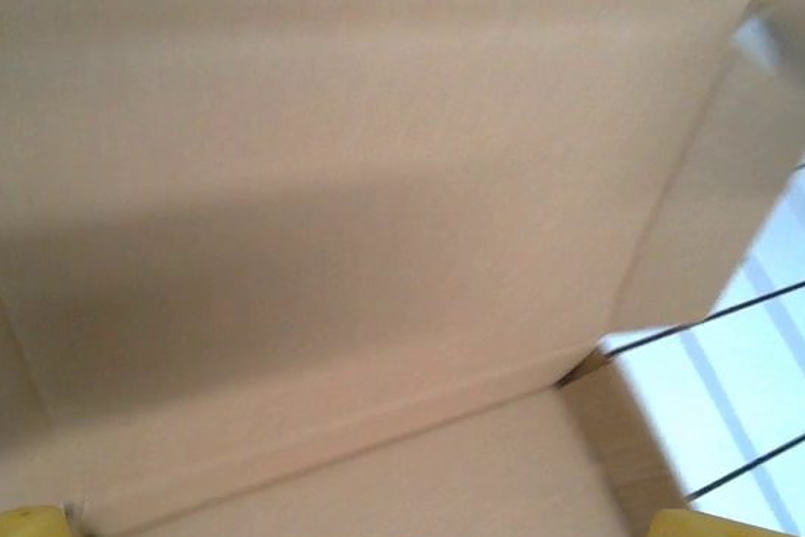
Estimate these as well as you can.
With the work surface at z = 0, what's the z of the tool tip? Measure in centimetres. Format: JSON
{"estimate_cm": 20.3}

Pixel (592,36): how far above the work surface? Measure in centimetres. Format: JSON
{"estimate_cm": 19.1}

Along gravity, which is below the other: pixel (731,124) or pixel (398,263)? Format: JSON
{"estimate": "pixel (398,263)"}

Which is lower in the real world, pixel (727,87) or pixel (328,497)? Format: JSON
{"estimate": "pixel (328,497)"}

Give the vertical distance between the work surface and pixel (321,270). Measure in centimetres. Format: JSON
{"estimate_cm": 12.6}

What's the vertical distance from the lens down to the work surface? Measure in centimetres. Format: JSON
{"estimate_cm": 29.8}

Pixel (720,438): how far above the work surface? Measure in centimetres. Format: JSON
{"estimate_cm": 0.0}

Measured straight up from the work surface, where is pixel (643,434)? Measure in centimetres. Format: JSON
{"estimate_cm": 3.7}

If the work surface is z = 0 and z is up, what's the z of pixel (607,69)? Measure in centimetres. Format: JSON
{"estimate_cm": 18.2}

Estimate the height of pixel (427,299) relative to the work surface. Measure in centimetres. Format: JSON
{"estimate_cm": 10.1}

